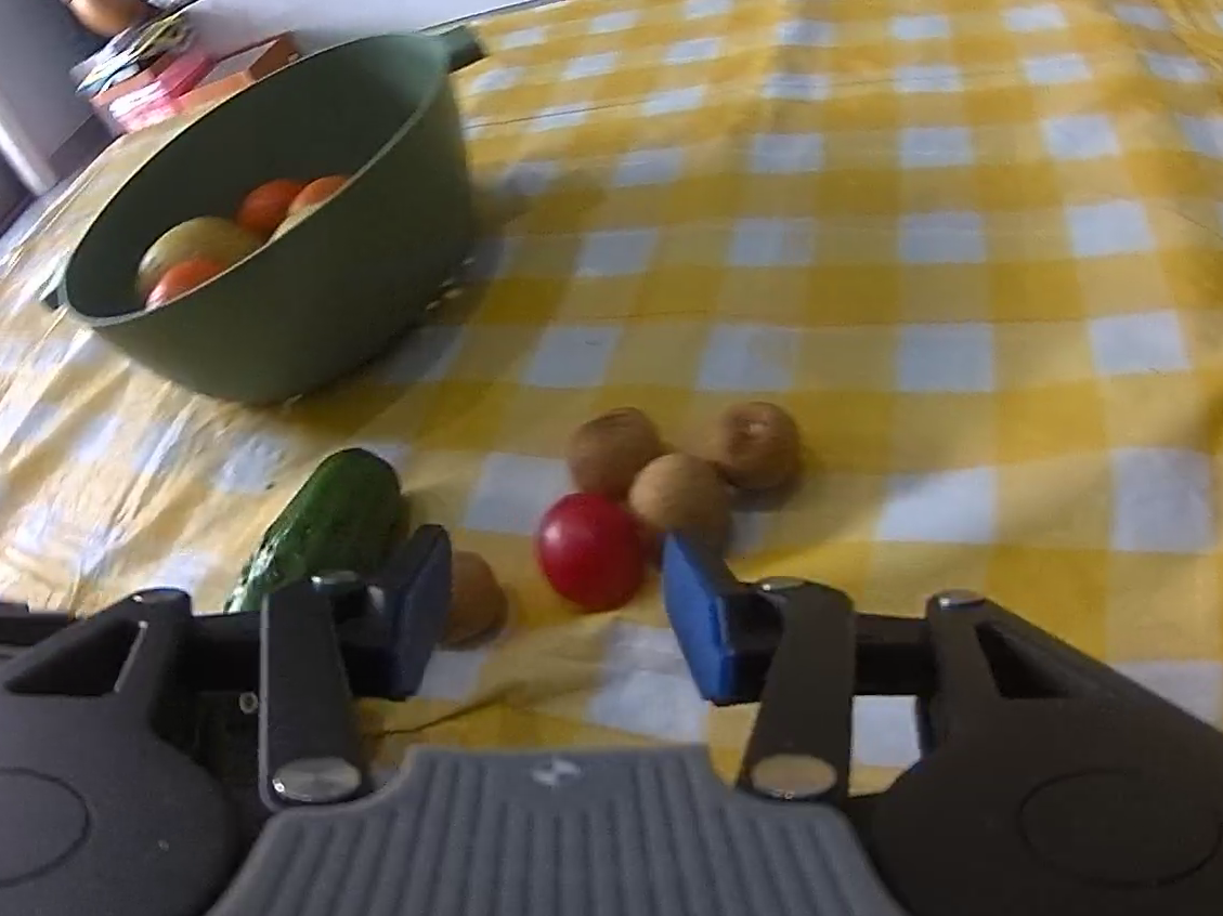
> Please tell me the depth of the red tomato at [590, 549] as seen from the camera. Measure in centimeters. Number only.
20.4
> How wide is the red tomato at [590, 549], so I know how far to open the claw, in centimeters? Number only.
3.1
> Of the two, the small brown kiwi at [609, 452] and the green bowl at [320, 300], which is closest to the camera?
small brown kiwi
